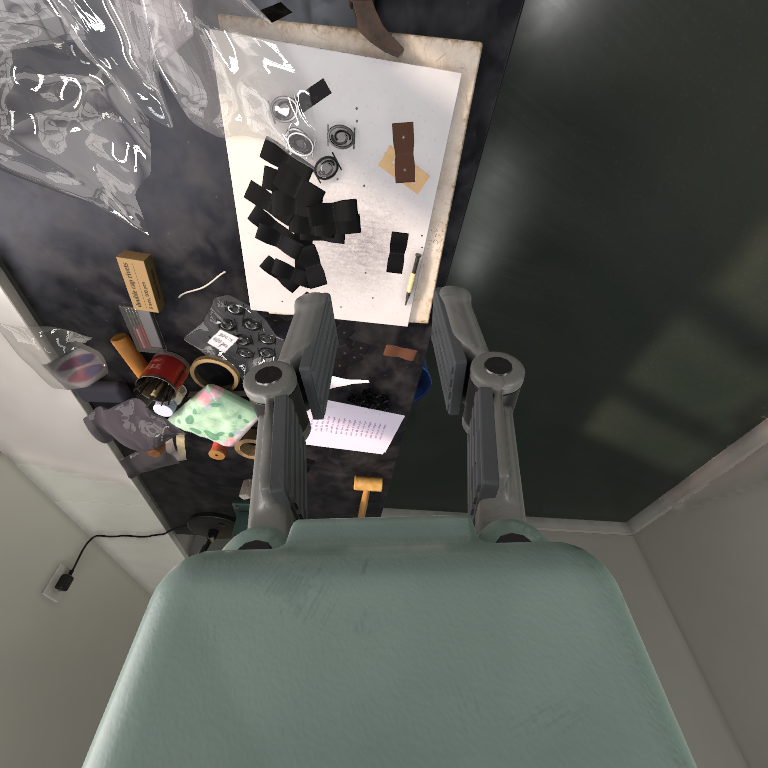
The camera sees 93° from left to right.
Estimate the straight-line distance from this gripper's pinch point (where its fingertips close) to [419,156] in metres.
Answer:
0.40

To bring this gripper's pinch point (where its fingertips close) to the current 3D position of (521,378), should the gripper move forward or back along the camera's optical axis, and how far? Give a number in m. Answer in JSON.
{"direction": "back", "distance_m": 0.037}

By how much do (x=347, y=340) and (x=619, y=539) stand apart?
3.12 m

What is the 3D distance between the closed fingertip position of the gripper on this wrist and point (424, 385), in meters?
1.35

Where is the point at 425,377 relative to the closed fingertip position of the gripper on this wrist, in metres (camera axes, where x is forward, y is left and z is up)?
(1.348, -0.171, 0.009)

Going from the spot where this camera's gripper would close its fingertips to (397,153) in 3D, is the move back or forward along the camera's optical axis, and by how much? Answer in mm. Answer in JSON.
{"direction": "forward", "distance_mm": 293}

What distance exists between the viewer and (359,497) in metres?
1.06

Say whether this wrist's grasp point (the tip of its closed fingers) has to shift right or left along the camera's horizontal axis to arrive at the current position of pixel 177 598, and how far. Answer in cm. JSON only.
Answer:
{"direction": "left", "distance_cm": 2.9}

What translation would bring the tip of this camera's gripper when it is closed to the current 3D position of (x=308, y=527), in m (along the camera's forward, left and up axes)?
(-0.073, 0.013, -0.042)

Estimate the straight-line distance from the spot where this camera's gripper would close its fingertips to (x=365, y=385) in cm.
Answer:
60.6

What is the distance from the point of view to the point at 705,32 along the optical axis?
915 mm

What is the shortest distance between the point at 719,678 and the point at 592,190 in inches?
112.06

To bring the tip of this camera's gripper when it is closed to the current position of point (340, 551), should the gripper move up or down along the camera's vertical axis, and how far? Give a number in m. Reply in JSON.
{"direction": "down", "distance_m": 0.044}

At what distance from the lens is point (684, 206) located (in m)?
1.21

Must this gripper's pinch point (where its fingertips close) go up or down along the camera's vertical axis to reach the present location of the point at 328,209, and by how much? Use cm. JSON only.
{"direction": "up", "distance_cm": 20.7}

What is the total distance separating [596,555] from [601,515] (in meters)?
0.30

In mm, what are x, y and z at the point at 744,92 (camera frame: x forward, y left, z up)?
(999, -1000, 809)

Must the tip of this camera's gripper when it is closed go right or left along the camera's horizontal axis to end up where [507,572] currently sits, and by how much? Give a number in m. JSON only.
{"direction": "right", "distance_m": 0.018}

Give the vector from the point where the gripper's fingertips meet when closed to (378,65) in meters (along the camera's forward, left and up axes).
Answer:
(0.240, 0.006, 0.314)

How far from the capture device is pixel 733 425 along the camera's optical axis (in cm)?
202.5
